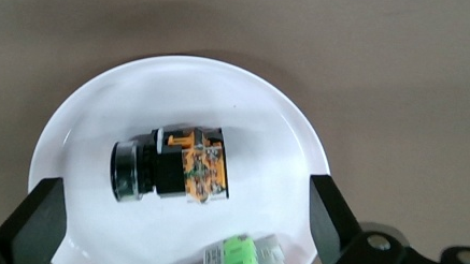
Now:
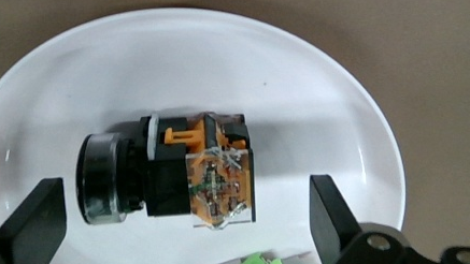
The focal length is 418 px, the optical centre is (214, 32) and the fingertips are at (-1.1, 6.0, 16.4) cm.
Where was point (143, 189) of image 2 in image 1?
[154, 174]
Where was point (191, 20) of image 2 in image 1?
[185, 64]
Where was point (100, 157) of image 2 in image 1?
[125, 155]
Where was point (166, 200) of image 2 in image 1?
[169, 182]
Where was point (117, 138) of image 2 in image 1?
[136, 144]
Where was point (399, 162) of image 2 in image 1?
[323, 156]
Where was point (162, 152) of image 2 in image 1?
[166, 149]
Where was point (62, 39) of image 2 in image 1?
[103, 76]
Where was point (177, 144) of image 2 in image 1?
[176, 145]
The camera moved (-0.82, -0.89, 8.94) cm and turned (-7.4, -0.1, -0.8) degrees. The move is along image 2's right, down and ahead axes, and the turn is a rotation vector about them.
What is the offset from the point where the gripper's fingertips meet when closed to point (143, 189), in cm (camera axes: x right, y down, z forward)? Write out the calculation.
In image 1: (154, 174)
Lens distortion: small
Corrected for the turn = (154, 174) rotated by (7.4, 0.1, 0.8) degrees = (155, 115)
Parallax in y = 115 - 189 = -74 px
Pixels from centre = 115 - 32 = 83 px
Depth = (focal length × move down - pixels from centre × move ahead) / parallax = (418 × (-0.89) - 83 × 8.94) / (-74) = (-372.02 - 742.02) / (-74) = -1114.04 / (-74) = 15.1 cm
Right of the camera = (x - centre x) × depth / focal length = (143 - 214) × 15.1 / 418 = -2.6 cm
Down from the camera = (y - centre y) × depth / focal length = (189 - 32) × 15.1 / 418 = 5.7 cm
Offset = (right, down, depth) - fingertips = (-2.6, 5.7, 15.1) - (-1.1, 6.0, 16.4) = (-1.5, -0.3, -1.3) cm
Between the fingers? yes
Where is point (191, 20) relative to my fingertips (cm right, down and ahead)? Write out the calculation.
In image 1: (185, 64)
Lens distortion: small, but the shift is too small to rely on once the turn is undone
Depth by eye ≈ 15.2 cm
Right of the camera = (x - centre x) × depth / focal length = (191 - 214) × 15.2 / 418 = -0.8 cm
Down from the camera = (y - centre y) × depth / focal length = (20 - 32) × 15.2 / 418 = -0.4 cm
Offset = (right, down, depth) - fingertips = (-0.8, -0.4, 15.2) - (-1.1, 6.0, 16.4) = (0.3, -6.4, -1.2) cm
Between the fingers? no
